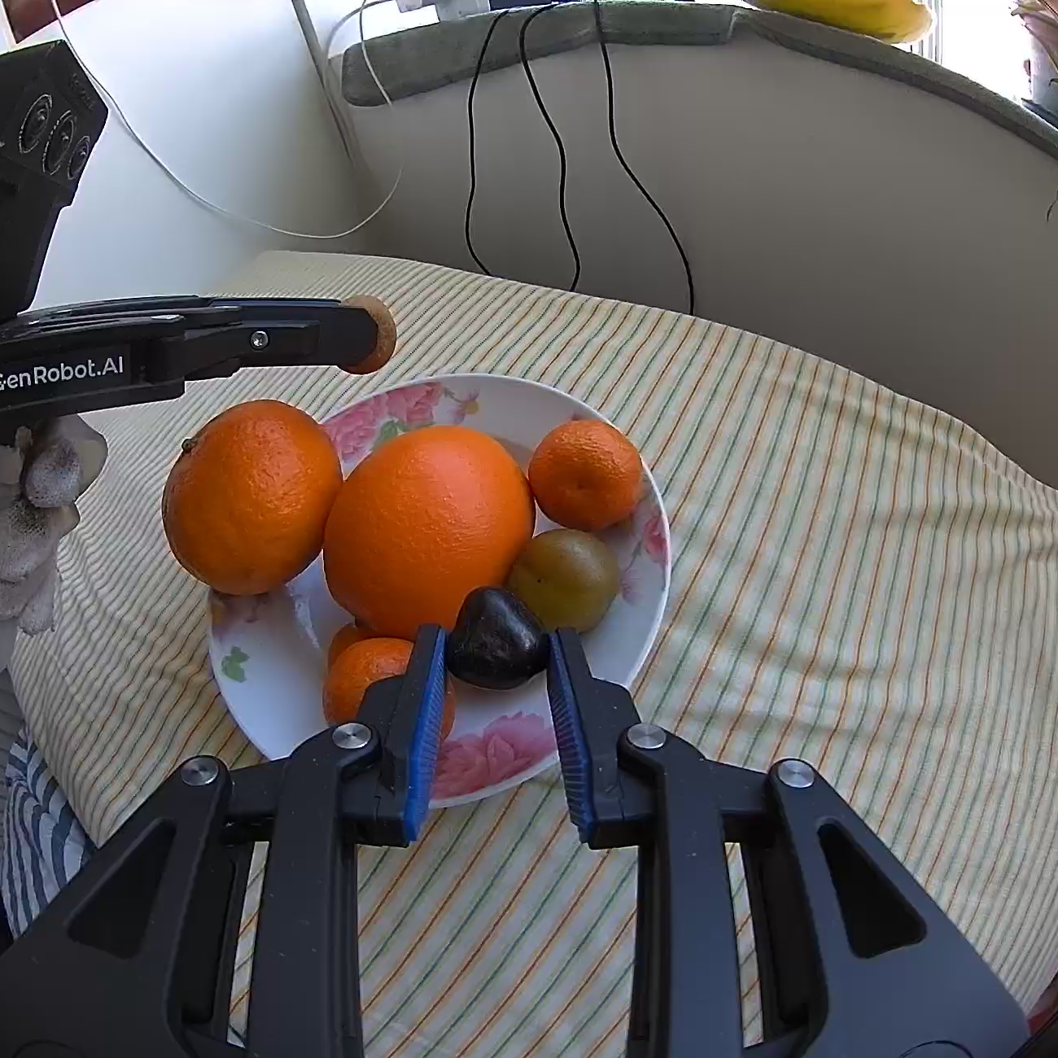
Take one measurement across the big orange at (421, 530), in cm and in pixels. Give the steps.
Real size ≈ 7.2 cm
Edge pixels: (341, 604), (507, 452)
Size in pixels = sqrt((507 - 341)^2 + (604 - 452)^2) = 225 px
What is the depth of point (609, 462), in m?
0.152
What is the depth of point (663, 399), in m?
0.233
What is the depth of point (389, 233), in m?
0.547
